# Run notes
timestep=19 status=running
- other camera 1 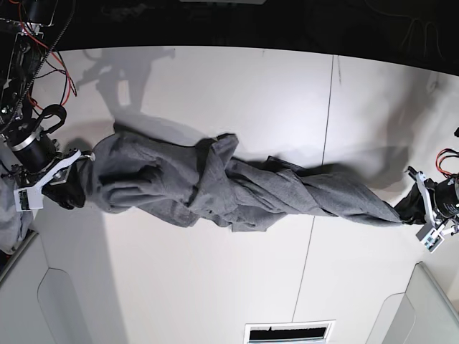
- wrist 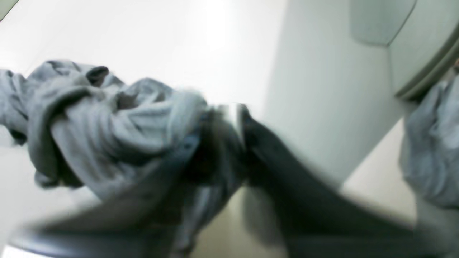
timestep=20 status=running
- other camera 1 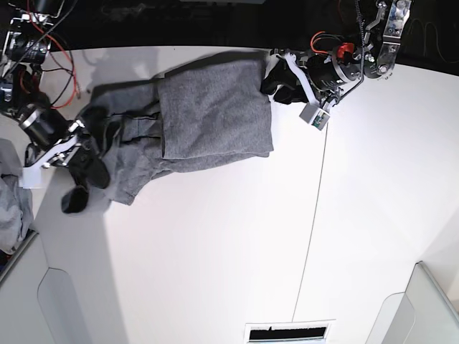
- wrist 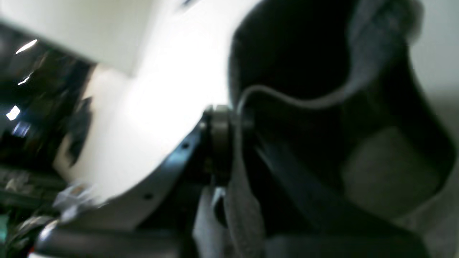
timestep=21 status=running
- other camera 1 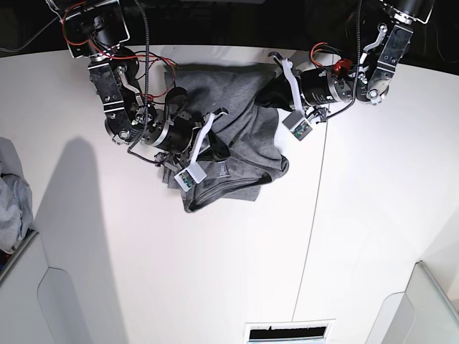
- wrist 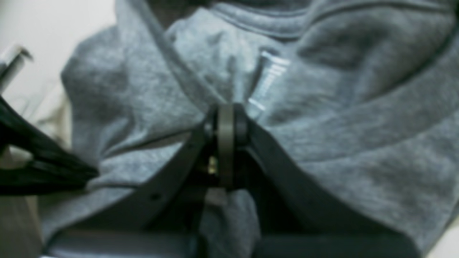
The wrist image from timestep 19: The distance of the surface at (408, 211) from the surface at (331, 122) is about 13.0 centimetres.
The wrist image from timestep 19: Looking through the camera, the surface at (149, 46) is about 34.8 centimetres away.
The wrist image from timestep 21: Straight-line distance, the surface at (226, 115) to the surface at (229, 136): 1.2 centimetres.
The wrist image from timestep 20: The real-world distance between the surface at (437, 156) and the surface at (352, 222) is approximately 16.1 centimetres.
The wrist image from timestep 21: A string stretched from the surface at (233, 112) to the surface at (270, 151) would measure 3.0 centimetres.
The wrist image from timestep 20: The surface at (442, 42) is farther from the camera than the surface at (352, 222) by 13.1 centimetres.
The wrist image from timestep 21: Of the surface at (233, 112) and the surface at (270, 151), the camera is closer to the surface at (270, 151).
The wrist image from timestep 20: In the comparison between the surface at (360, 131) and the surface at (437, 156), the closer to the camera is the surface at (437, 156).
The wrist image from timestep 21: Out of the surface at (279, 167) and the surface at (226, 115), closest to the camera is the surface at (279, 167).
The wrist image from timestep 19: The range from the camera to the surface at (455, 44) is 21.2 centimetres.
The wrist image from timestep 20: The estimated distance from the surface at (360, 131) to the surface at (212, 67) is 29.9 centimetres.
